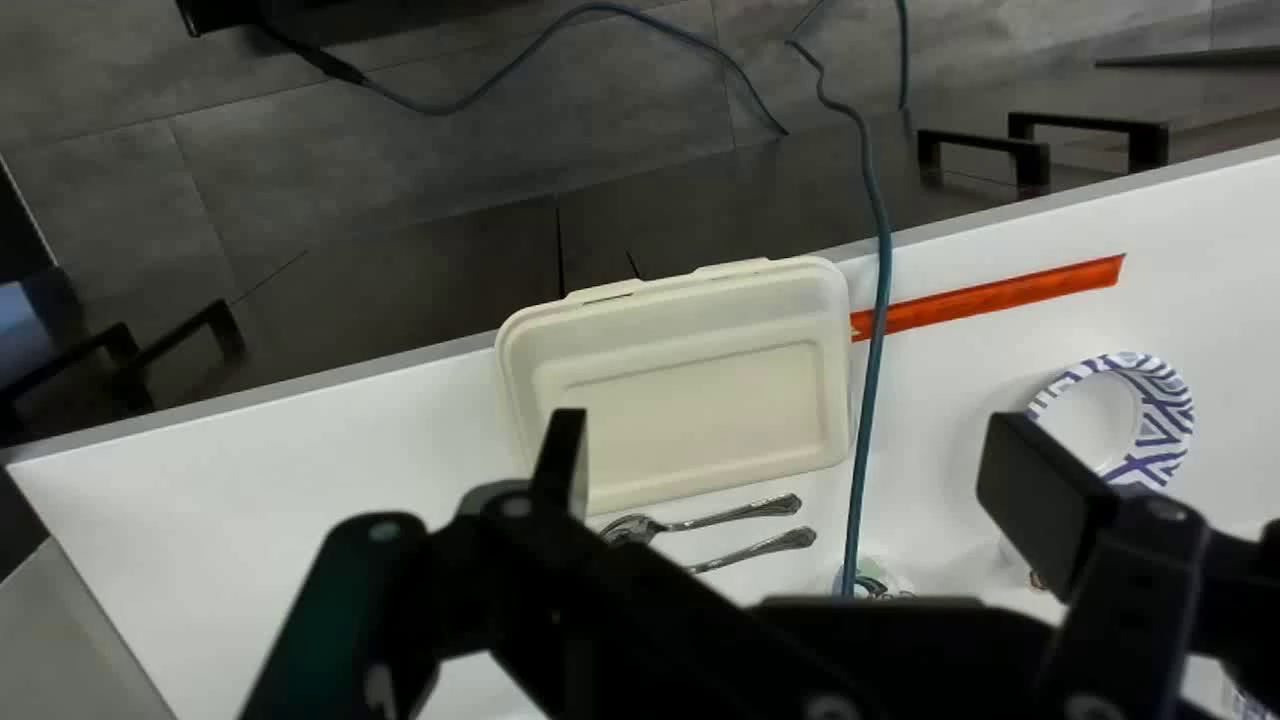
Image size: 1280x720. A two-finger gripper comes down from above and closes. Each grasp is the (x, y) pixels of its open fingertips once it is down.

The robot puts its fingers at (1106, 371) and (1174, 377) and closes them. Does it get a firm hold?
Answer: No

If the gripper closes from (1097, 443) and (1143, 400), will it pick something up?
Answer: No

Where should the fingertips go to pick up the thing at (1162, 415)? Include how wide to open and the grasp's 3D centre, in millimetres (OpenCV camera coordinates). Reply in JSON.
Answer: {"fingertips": [[1115, 396], [1162, 350]], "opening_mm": 48, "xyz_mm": [386, 8, 573]}

